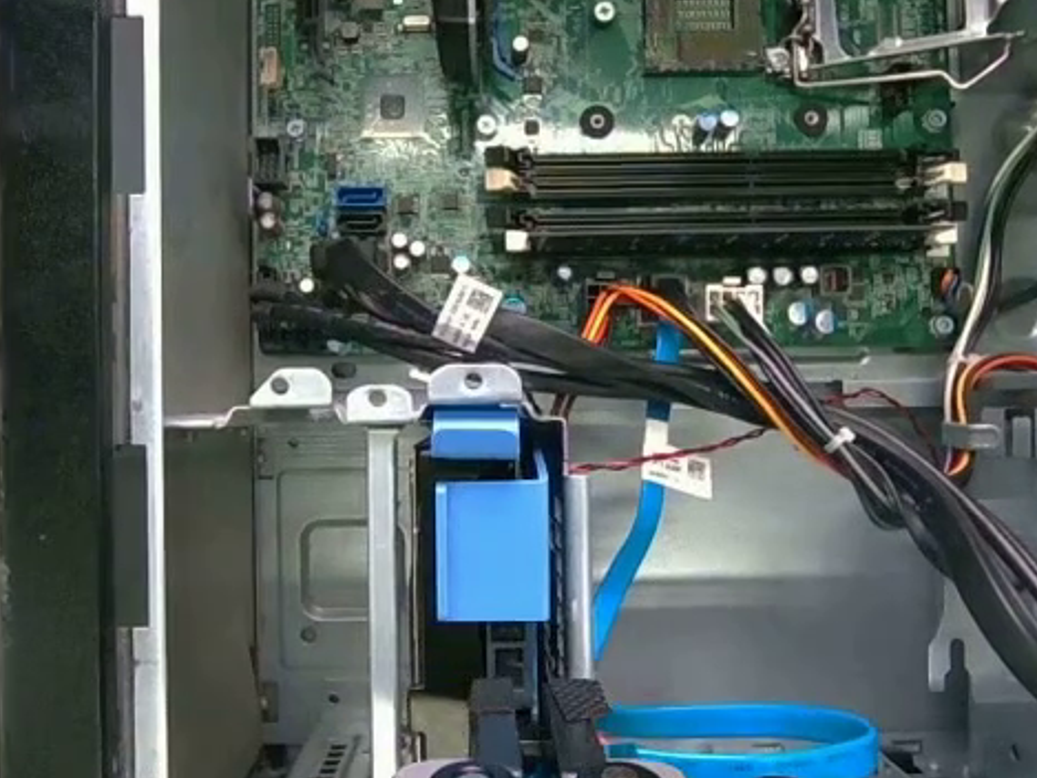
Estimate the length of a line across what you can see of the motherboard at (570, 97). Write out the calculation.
Actual span ≈ 24.1 cm
Opposite edges: (257, 97), (949, 97)
Span in pixels = 949 - 257 = 692 px
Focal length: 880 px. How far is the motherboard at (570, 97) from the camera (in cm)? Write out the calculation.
Depth = focal length · actual span / span in pixels = 880 · 24.1 / 692 = 30.6 cm
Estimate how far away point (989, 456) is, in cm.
27.6
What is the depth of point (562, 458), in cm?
17.2
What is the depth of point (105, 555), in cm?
14.8
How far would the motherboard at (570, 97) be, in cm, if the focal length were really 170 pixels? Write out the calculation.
Depth = focal length · actual span / span in pixels = 170 · 24.1 / 692 = 5.9 cm
